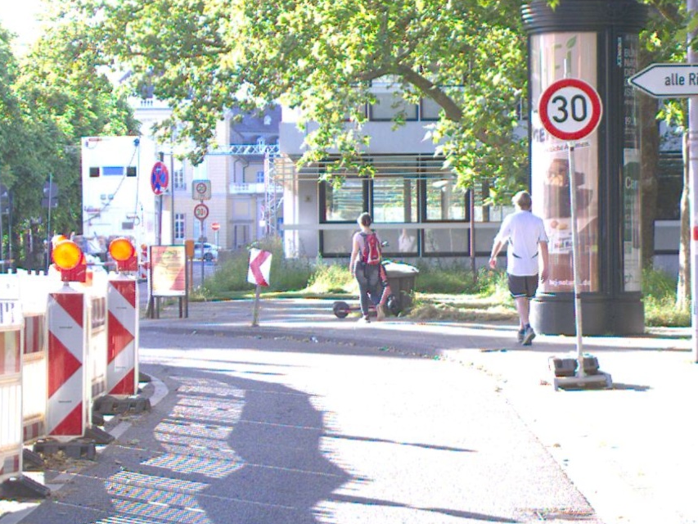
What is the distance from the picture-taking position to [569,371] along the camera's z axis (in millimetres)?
29131

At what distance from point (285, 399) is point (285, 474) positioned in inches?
296

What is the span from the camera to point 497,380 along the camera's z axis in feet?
97.3

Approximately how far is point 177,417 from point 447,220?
172 feet

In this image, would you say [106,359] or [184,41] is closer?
[106,359]

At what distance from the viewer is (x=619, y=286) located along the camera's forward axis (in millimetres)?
36846

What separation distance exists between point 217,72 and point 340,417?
33388mm

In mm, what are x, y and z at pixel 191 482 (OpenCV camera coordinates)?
(-1022, 1421, 18207)

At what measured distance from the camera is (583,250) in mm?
36933

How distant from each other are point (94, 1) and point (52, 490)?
4221cm

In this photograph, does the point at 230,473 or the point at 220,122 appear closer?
the point at 230,473

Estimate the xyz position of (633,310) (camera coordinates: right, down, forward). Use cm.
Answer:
(374, 64, 3684)

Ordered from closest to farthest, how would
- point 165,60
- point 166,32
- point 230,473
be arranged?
point 230,473, point 166,32, point 165,60

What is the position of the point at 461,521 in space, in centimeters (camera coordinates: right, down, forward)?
(65, 147, 1606)

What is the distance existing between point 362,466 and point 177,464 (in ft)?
4.34

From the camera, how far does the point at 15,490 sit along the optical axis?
1678cm

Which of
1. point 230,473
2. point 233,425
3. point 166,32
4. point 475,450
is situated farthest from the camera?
point 166,32

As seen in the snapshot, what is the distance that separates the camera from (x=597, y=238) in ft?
121

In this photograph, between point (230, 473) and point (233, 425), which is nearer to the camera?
point (230, 473)

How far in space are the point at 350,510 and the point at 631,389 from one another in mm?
9430

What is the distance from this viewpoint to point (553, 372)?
28793 millimetres

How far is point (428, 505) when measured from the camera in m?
16.8

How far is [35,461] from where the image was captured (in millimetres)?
16796
